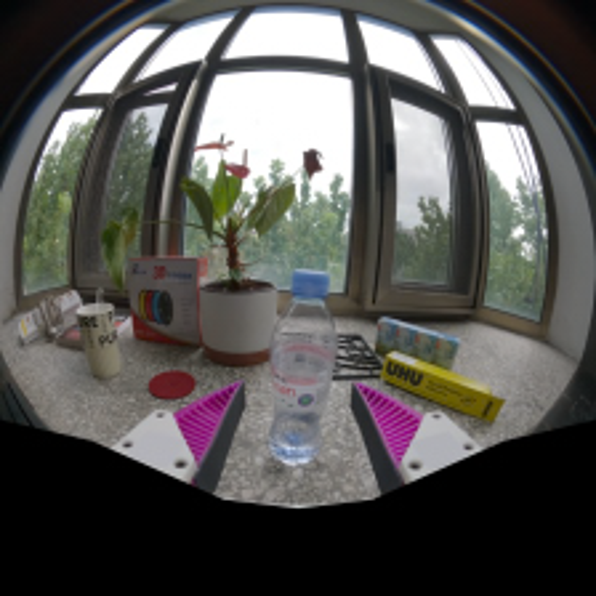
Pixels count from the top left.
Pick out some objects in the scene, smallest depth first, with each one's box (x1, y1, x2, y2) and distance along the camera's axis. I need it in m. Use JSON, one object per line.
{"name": "clear plastic water bottle", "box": [269, 269, 338, 466], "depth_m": 0.185}
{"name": "yellow UHU glue box", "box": [380, 351, 506, 420], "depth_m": 0.292}
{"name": "red round coaster", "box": [149, 370, 197, 399], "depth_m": 0.343}
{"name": "potted plant", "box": [101, 136, 322, 365], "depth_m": 0.420}
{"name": "blue tissue pack", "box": [375, 317, 460, 370], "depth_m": 0.425}
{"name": "3D printer filament box", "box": [125, 255, 208, 346], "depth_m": 0.477}
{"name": "black plastic grid", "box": [333, 333, 383, 380], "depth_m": 0.507}

